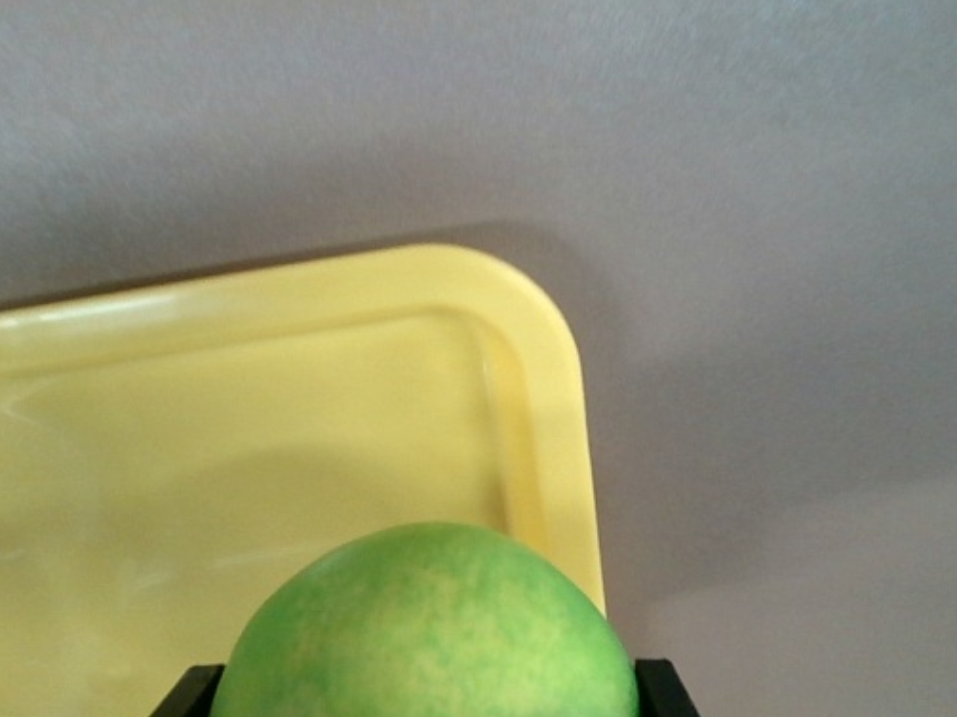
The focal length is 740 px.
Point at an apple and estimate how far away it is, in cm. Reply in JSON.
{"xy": [421, 702], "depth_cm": 10.9}
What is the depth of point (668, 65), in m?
0.18
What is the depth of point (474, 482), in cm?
22.0
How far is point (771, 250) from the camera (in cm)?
20.2
